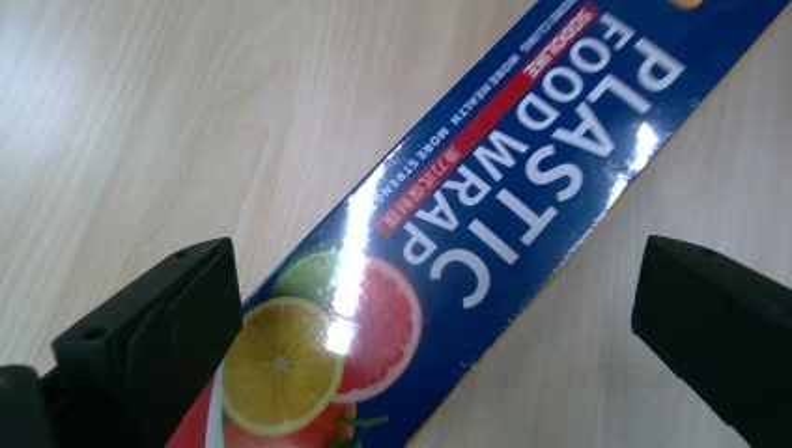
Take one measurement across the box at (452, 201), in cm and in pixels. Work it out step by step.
Physical span ≈ 4.9 cm
Endpoints: (393, 149), (547, 283)
Span in the image = sqrt((547 - 393)^2 + (283 - 149)^2) = 204 px
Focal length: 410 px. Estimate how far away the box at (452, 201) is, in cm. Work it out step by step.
Depth = focal length * physical span / span in the image = 410 * 4.9 / 204 = 9.8 cm
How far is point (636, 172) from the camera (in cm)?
9.6
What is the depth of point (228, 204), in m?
0.16
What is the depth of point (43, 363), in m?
0.15
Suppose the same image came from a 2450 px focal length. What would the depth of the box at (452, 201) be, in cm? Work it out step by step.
Depth = focal length * physical span / span in the image = 2450 * 4.9 / 204 = 58.8 cm
